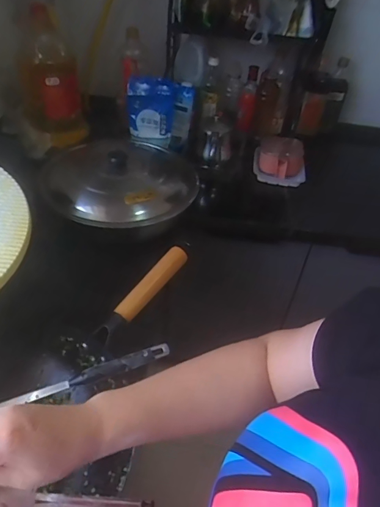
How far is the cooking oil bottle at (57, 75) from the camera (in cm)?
107.7
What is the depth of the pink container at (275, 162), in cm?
117.0
